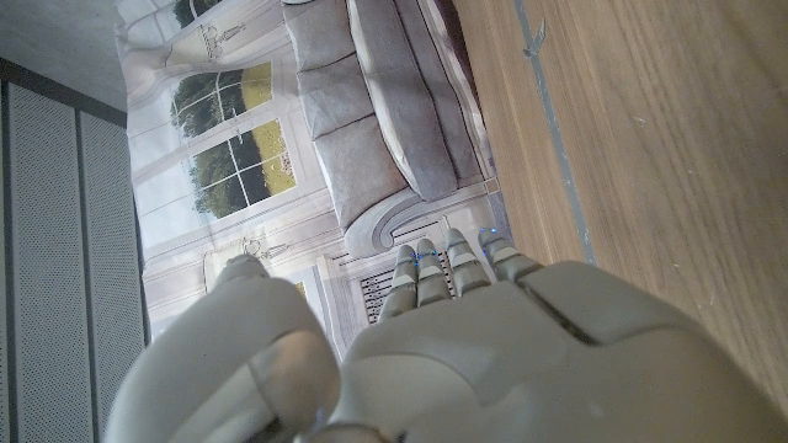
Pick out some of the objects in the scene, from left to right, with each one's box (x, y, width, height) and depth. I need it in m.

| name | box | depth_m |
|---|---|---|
| printed fabric backdrop | [117, 0, 181, 251] | 0.635 |
| gray tape strip | [513, 0, 83, 265] | 0.281 |

